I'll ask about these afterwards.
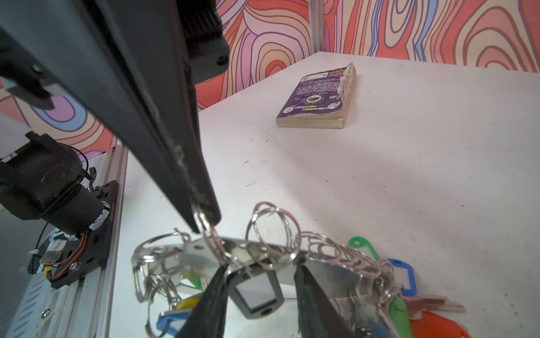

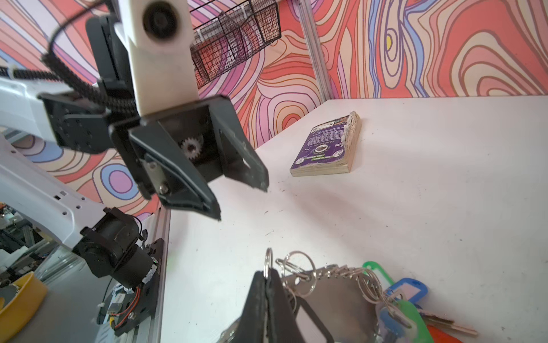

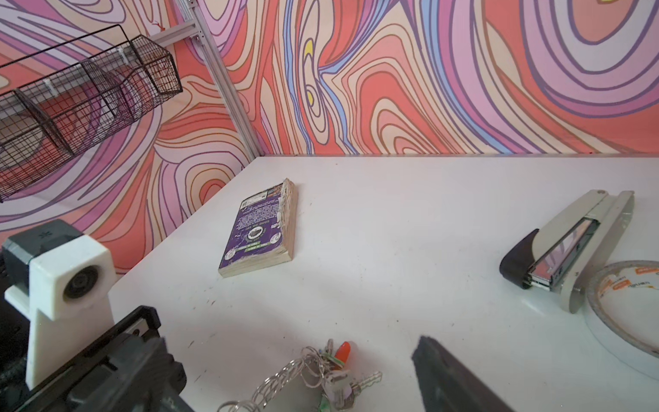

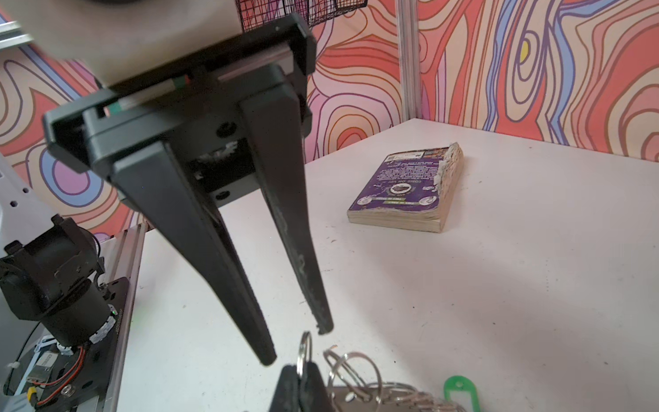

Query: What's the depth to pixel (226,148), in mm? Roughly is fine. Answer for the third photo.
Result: 824 mm
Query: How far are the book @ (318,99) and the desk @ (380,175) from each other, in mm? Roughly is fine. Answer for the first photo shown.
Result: 196 mm
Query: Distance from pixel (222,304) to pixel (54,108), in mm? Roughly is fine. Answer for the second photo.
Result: 304 mm
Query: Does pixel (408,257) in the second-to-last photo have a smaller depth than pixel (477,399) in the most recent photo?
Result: No
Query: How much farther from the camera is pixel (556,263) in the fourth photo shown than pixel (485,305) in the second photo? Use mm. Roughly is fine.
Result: 164 mm
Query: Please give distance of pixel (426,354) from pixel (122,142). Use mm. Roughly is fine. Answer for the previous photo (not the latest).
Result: 739 mm
